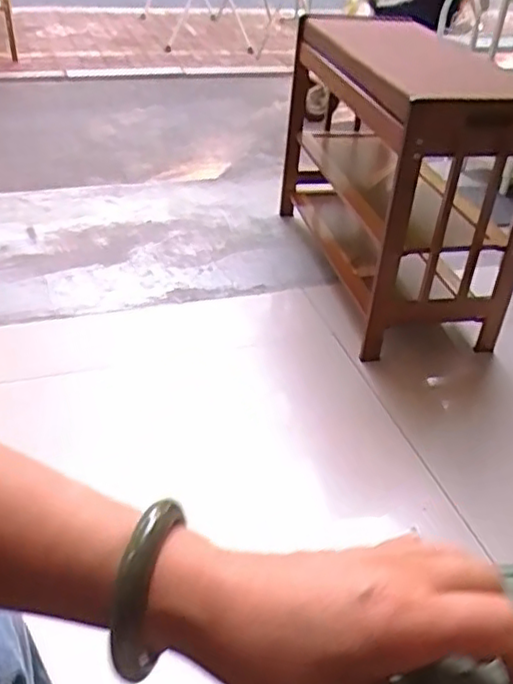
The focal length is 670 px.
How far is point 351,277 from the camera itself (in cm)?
153.1

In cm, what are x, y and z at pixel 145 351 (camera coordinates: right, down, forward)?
(-24.6, 2.1, 148.6)

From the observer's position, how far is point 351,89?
5.465 ft

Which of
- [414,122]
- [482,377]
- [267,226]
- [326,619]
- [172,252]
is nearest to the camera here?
[326,619]

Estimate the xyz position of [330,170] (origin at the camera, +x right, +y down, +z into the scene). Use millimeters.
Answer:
(206, -479, 1865)

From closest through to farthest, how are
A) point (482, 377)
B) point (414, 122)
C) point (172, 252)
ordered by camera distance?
point (414, 122)
point (482, 377)
point (172, 252)

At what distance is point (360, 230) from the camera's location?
2.07 meters

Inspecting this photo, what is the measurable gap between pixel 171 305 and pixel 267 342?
9.12 inches

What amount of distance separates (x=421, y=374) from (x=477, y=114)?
0.56 m

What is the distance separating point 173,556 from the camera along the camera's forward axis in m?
0.26

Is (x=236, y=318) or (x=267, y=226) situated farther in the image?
(x=267, y=226)

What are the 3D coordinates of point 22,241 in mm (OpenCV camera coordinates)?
(-564, -243, 1620)

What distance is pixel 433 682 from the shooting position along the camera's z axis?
25.0 cm

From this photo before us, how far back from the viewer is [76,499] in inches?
10.28

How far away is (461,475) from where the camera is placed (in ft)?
4.91

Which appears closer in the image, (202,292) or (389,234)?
(389,234)

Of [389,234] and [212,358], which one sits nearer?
[389,234]

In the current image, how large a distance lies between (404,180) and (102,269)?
0.76 metres

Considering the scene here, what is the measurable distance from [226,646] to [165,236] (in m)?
1.54

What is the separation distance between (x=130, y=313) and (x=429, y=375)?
64.9 centimetres

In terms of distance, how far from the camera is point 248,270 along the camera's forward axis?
164.5 centimetres

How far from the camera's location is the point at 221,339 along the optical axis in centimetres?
150.7

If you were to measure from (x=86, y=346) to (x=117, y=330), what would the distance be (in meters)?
0.08
